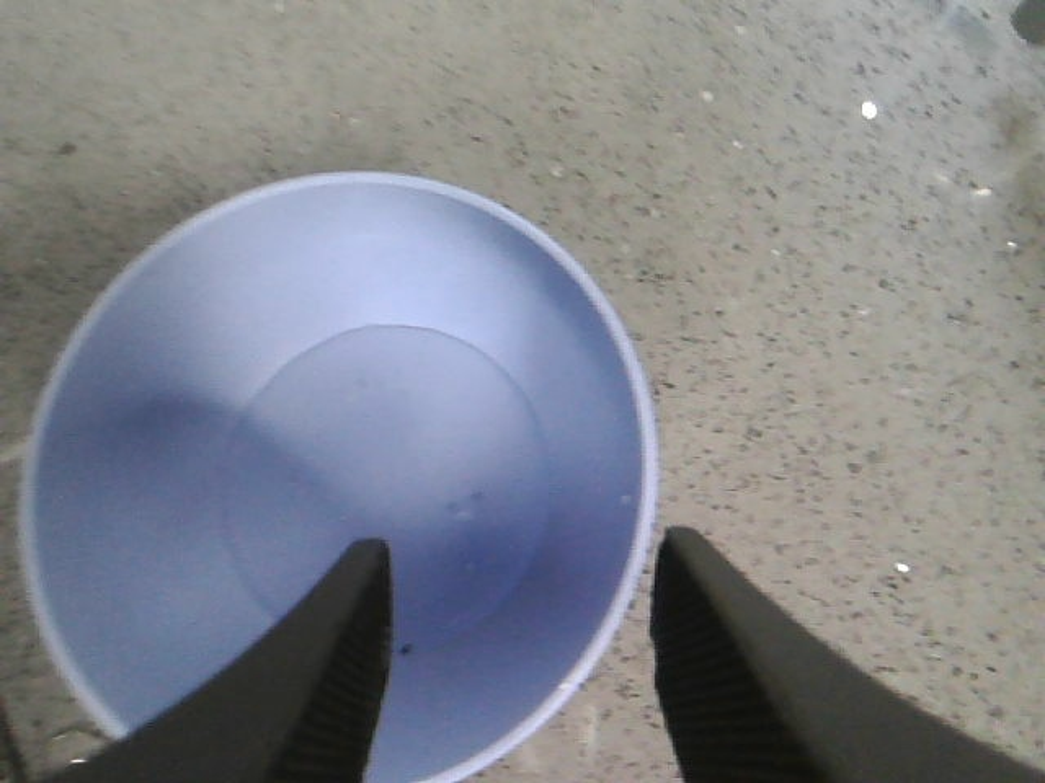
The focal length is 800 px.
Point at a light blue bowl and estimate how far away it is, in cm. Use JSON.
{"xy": [346, 358], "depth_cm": 25.6}
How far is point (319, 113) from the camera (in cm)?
29.5
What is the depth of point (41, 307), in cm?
27.8
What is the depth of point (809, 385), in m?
0.266
